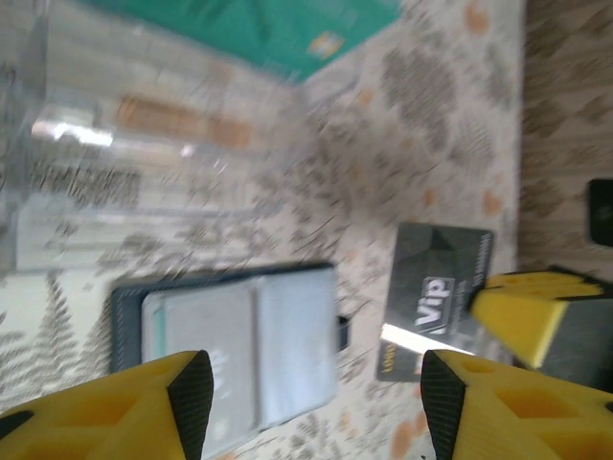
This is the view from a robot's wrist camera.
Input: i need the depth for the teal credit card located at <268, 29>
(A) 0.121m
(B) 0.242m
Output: A
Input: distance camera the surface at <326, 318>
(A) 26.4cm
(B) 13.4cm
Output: A
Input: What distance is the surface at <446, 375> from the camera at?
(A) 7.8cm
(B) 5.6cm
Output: A
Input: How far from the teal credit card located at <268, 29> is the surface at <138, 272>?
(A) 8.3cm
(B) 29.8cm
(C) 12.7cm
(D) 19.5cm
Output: C
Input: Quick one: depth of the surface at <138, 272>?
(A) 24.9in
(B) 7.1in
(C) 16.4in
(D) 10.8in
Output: B
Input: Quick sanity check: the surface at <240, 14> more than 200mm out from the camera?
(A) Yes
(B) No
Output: B
